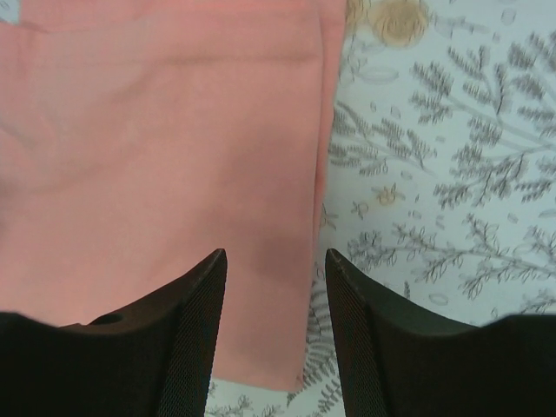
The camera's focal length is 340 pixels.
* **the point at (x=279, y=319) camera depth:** 19.6 cm
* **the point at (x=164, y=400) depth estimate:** 7.1 cm
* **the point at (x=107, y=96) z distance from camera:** 21.3 cm
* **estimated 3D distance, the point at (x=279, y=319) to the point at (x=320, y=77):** 14.0 cm
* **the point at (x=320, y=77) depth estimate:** 19.4 cm
